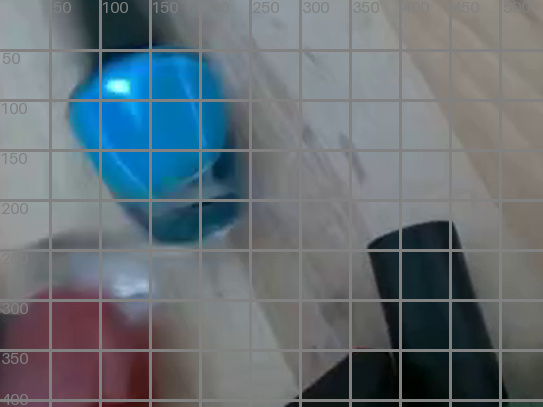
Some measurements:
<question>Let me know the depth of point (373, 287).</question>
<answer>10.9 cm.</answer>
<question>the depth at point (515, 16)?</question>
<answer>11.5 cm.</answer>
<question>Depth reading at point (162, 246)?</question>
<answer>11.9 cm.</answer>
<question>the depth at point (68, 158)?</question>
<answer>12.7 cm.</answer>
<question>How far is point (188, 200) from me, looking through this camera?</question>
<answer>10.8 cm.</answer>
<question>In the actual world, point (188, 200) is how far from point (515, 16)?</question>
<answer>7.0 cm.</answer>
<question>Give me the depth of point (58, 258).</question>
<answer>12.2 cm.</answer>
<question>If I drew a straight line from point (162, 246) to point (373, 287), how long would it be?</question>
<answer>3.9 cm.</answer>
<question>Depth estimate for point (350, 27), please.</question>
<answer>12.2 cm.</answer>
